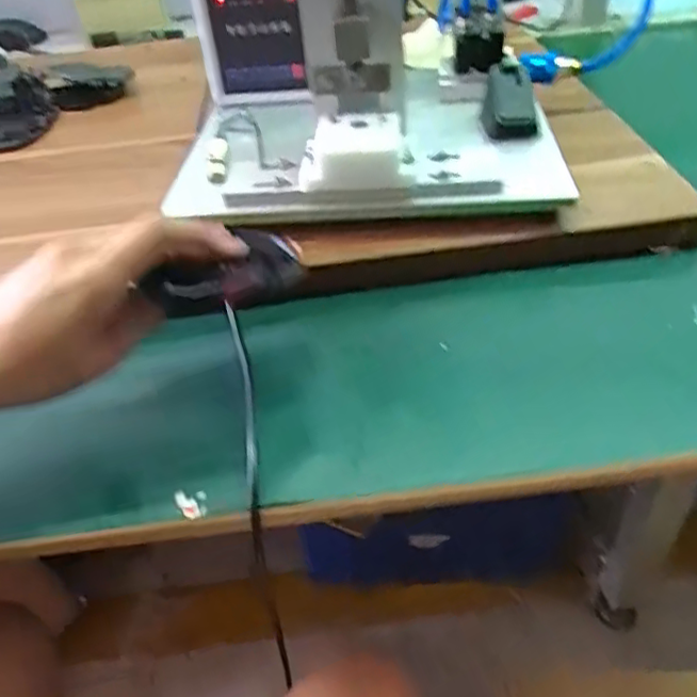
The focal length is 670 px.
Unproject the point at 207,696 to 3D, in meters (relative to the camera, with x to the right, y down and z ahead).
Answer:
(-0.232, 0.573, 1.099)

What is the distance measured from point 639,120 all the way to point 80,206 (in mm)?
879

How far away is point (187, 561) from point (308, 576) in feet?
0.593

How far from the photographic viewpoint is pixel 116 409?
0.405m

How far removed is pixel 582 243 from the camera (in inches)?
19.43

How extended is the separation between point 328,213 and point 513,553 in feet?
2.380

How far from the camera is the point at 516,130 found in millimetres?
539

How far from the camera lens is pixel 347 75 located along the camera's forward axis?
1.553ft

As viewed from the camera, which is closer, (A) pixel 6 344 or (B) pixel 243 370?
(A) pixel 6 344

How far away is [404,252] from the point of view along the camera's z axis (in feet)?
1.586

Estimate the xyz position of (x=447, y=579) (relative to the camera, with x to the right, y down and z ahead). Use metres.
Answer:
(0.155, 0.362, 1.049)

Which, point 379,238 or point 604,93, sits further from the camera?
point 604,93

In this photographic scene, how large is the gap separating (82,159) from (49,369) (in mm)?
373

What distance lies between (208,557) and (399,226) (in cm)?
65.9

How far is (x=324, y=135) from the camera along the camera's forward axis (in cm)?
50.5

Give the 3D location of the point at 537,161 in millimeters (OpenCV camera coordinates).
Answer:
(145, -143, 511)

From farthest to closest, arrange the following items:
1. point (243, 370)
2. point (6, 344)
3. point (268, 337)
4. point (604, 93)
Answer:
1. point (604, 93)
2. point (268, 337)
3. point (243, 370)
4. point (6, 344)

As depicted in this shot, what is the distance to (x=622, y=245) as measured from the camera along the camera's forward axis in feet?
1.633

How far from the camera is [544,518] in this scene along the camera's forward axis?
3.282 ft

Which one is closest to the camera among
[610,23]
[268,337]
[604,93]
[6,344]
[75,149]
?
[6,344]

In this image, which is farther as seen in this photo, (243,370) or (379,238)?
(379,238)

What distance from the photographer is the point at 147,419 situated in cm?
40.9

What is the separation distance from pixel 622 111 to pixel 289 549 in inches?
33.21
